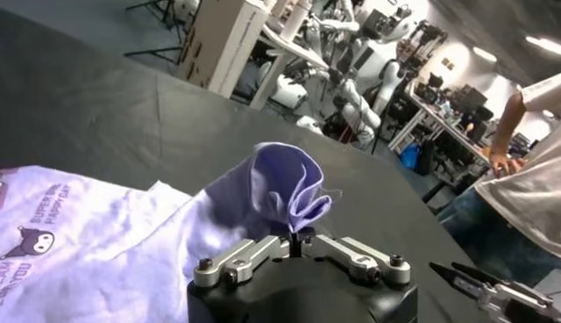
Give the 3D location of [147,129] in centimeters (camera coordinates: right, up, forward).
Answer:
(-17.5, 4.4, 37.7)

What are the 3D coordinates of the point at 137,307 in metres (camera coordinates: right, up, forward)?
(-0.108, -0.108, 0.214)

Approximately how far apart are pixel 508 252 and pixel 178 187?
952 millimetres

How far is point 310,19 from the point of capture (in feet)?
8.232

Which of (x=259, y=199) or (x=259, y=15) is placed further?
(x=259, y=15)

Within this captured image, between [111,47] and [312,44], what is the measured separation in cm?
171.2

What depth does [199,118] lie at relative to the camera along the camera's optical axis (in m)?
0.467

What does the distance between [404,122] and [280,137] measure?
390.1 cm

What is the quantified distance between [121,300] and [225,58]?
1.140 metres

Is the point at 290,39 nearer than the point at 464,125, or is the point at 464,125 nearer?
the point at 290,39

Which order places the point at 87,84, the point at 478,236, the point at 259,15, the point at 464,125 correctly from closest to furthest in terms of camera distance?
the point at 87,84
the point at 478,236
the point at 259,15
the point at 464,125

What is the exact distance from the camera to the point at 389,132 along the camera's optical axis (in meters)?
4.274

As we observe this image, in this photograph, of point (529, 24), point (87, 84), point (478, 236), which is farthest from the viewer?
point (529, 24)

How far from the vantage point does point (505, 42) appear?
4668mm

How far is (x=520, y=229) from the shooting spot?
79.3cm

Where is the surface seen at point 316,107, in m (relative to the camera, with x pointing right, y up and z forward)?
(0.431, 0.681, 3.565)

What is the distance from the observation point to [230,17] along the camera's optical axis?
118.6cm

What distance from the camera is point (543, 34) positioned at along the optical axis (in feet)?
14.257

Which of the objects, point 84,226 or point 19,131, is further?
point 19,131

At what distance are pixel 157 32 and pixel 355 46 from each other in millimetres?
1895

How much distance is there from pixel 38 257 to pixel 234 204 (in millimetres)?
149

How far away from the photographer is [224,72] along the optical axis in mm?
1248

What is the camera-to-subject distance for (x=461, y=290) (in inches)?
16.32
